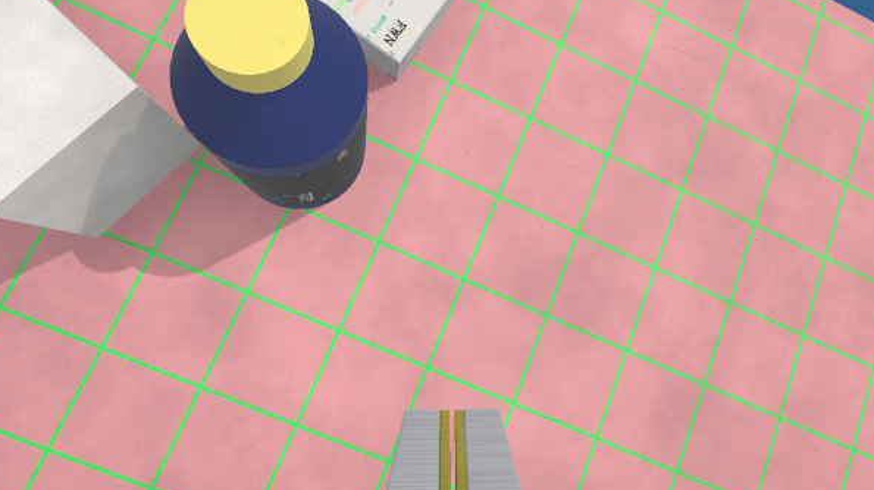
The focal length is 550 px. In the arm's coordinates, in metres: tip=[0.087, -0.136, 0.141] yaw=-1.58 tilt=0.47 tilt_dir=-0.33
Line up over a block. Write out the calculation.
Block: pixel (60, 116)
Where the gripper would land: (396, 357)
Error right in the image ≈ -0.111 m
Error up in the image ≈ 0.087 m
Image right, in the arm's axes = (cos(yaw), sin(yaw)) = (cos(-1.58), sin(-1.58)) = (-0.009, -1.000)
Image up, in the arm's axes = (-sin(yaw), cos(yaw)) = (1.000, -0.009)
Move = error right × image right + error up × image up = -0.111 × (-0.009, -1.000) + 0.087 × (1.000, -0.009) = (0.088, 0.110) m
New position = tip + move = (0.087, -0.136) + (0.088, 0.110) = (0.175, -0.026) m
Length of the move = √(0.088² + 0.110²) = 0.141 m
Lined up to begin with (within 0.02 m)? 0.141 ≥ 0.02, so no
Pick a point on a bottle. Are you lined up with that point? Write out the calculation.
Bottle: pixel (272, 85)
Where the gripper would land: (396, 357)
Error right in the image ≈ -0.040 m
Error up in the image ≈ 0.085 m
Image right, in the arm's axes = (cos(yaw), sin(yaw)) = (cos(-1.58), sin(-1.58)) = (-0.009, -1.000)
Image up, in the arm's axes = (-sin(yaw), cos(yaw)) = (1.000, -0.009)
Move = error right × image right + error up × image up = -0.040 × (-0.009, -1.000) + 0.085 × (1.000, -0.009) = (0.085, 0.039) m
New position = tip + move = (0.087, -0.136) + (0.085, 0.039) = (0.172, -0.097) m
Length of the move = √(0.085² + 0.039²) = 0.094 m
Lined up (within 0.02 m)? 0.094 ≥ 0.02, so no
